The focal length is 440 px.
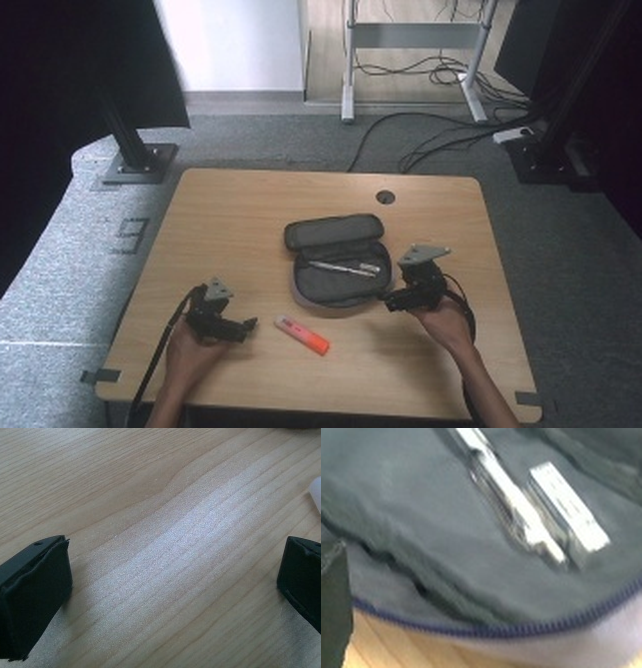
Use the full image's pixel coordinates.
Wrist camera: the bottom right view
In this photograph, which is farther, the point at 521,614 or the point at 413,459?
the point at 413,459

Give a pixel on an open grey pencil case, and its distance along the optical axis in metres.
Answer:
(461, 497), 0.191 metres

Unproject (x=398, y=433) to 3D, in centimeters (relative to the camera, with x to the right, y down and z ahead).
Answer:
(-4.0, -5.6, 21.1)

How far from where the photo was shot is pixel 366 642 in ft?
0.553

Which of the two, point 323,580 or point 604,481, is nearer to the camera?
point 323,580

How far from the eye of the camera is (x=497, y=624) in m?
0.157

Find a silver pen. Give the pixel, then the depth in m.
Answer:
(481, 463), 0.200 m

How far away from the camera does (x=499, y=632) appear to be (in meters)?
0.128

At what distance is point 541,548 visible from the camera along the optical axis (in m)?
0.175

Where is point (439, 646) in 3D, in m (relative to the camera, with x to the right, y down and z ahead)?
(-0.016, 0.037, 0.168)

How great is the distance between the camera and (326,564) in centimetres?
8.3

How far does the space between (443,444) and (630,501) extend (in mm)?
90

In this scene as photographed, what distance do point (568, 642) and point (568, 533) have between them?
0.048 metres

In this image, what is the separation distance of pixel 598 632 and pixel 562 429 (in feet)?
0.373

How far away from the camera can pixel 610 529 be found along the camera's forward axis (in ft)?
0.607

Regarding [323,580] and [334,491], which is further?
[334,491]

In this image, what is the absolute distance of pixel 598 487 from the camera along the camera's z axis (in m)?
0.196

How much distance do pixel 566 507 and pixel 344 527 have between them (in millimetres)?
88

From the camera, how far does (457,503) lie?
0.620 ft
